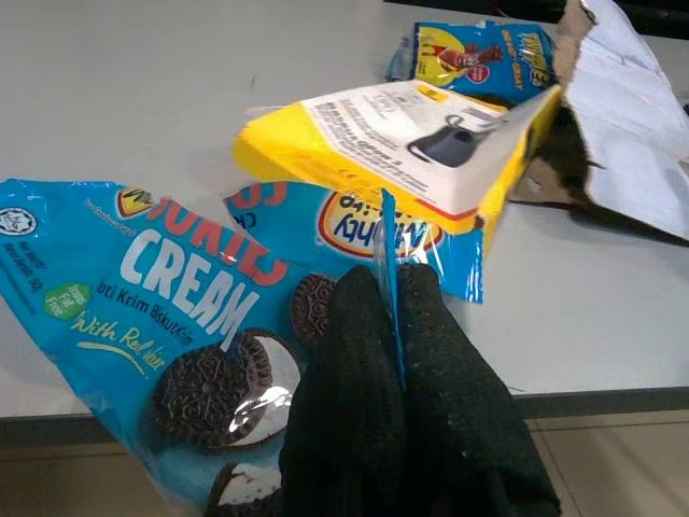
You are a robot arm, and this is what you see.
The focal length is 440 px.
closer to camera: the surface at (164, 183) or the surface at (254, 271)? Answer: the surface at (254, 271)
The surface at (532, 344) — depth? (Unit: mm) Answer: 177 mm
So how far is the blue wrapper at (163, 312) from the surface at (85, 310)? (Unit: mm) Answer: 23 mm
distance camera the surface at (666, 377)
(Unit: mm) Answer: 178 mm
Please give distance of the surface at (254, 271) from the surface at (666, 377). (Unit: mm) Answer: 171 mm
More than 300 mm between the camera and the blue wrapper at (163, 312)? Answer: no
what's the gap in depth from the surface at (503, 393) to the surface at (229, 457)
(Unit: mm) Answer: 59 mm
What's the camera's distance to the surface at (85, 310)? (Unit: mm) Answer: 137 mm
